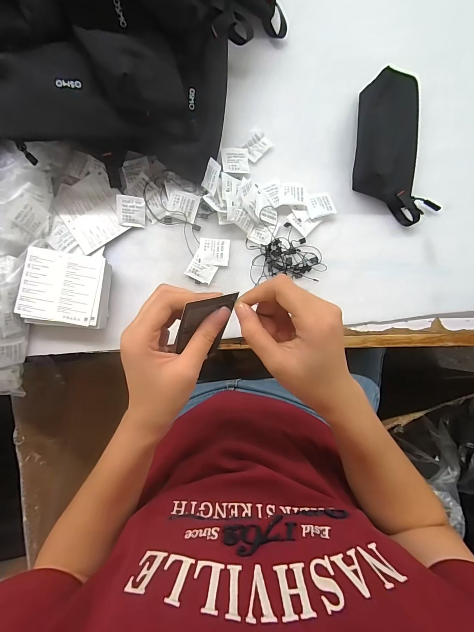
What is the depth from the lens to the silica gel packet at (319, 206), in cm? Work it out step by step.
Edge pixels: (306, 209), (332, 201)
Physical size across the line of sight ~ 3.9 cm
Apparent size = sqrt((332 - 306)**2 + (209 - 201)**2) = 27 px
Focal length ~ 300 px
Depth = focal length * physical size / apparent size = 300 * 3.9 / 27 = 43.3 cm
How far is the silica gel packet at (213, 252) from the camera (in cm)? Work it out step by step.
Edge pixels: (198, 251), (229, 251)
Physical size across the line of sight ~ 4.5 cm
Apparent size = 229 - 198 = 31 px
Depth = focal length * physical size / apparent size = 300 * 4.5 / 31 = 43.5 cm
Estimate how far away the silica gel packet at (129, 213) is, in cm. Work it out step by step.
Edge pixels: (130, 195), (130, 227)
Physical size across the line of sight ~ 4.5 cm
Apparent size = 227 - 195 = 32 px
Depth = focal length * physical size / apparent size = 300 * 4.5 / 32 = 42.2 cm
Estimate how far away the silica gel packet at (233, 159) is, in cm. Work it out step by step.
Edge pixels: (221, 161), (248, 161)
Physical size across the line of sight ~ 4.0 cm
Apparent size = 248 - 221 = 27 px
Depth = focal length * physical size / apparent size = 300 * 4.0 / 27 = 44.4 cm
